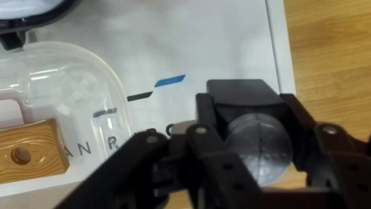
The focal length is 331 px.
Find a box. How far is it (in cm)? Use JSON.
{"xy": [73, 86], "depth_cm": 22.3}
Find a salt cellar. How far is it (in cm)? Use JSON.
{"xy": [259, 146], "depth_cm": 13.6}
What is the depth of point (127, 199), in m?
0.096
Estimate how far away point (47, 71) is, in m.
0.220
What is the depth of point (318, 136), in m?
0.125
